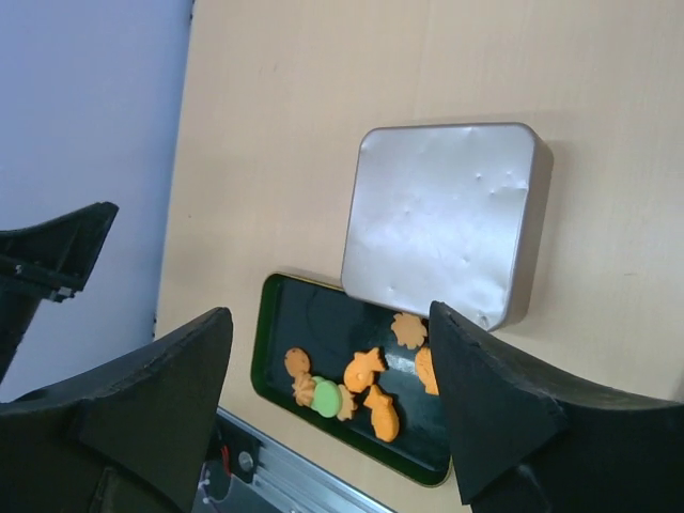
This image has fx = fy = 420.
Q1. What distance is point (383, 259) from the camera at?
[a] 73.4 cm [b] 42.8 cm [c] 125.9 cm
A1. [b] 42.8 cm

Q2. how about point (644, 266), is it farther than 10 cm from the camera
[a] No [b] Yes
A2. [b] Yes

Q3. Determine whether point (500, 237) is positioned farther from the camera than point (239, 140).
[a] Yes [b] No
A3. [b] No

